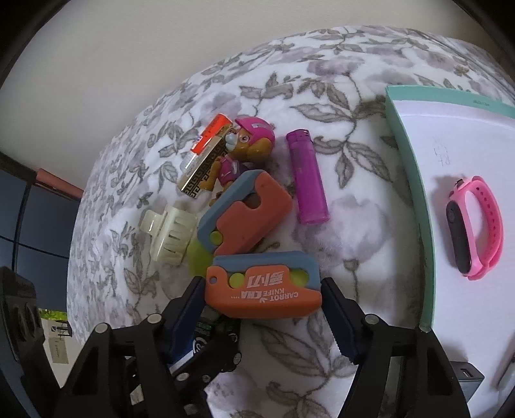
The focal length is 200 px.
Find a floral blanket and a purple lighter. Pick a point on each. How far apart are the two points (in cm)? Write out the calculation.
Floral blanket: pixel (322, 82), depth ≈ 16.0 cm
Purple lighter: pixel (313, 211), depth ≈ 12.6 cm
Gap in the image plane ≈ 14.4 cm
Depth gap = 16.0 - 12.6 = 3.4 cm
Distance = √(gap in the image plane² + depth gap²) = √(14.4² + 3.4²) = 14.8 cm
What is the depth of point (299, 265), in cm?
11.2
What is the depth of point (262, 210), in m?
0.129
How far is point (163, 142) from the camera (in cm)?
25.6
